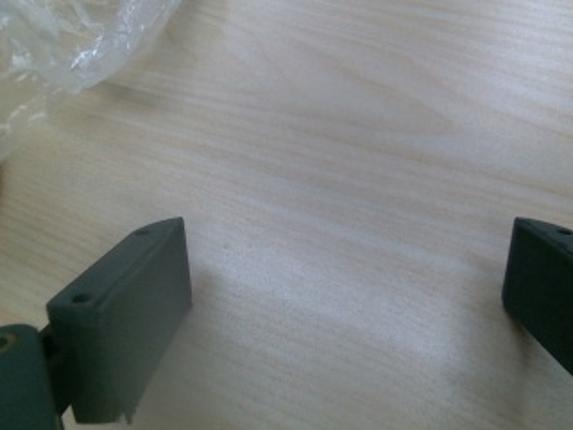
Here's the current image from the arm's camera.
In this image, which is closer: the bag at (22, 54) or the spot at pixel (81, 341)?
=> spot at pixel (81, 341)
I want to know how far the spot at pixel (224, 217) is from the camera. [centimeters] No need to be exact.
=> 15
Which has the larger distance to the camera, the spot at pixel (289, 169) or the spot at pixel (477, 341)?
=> spot at pixel (289, 169)
